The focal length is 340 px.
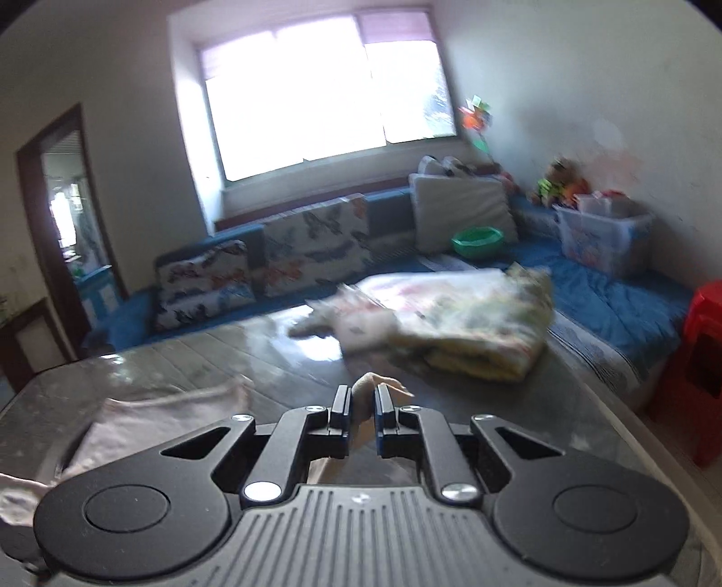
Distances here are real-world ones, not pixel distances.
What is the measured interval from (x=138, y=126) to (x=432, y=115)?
7.613 feet

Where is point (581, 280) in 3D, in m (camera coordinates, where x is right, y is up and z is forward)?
(0.874, 0.129, 1.116)

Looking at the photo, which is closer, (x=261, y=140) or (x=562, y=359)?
(x=562, y=359)

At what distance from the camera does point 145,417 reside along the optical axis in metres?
0.397

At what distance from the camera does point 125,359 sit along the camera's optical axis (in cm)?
59.9

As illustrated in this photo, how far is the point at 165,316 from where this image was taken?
1642 millimetres

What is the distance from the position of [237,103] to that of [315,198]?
1.162m

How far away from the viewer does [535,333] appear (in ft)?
1.155

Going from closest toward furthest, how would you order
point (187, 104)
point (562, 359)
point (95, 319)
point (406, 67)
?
point (562, 359) → point (187, 104) → point (406, 67) → point (95, 319)

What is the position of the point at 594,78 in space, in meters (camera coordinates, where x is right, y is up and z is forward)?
(1.077, 1.077, 0.968)

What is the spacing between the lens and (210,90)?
2.153 metres

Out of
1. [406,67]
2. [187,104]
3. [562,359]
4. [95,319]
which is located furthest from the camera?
[95,319]

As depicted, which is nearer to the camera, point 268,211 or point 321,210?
point 321,210

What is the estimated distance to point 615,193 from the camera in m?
1.048

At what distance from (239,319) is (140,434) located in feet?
4.123

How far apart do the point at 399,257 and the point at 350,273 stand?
0.297 meters

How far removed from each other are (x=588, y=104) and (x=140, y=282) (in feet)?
9.432

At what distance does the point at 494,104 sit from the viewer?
188.2 cm

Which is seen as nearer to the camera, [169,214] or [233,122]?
[169,214]

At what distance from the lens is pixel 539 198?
1614 millimetres

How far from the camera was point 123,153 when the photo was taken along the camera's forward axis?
1625 millimetres

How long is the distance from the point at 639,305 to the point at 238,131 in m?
2.883

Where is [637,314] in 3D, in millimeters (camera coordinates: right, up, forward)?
(899, -6, 816)
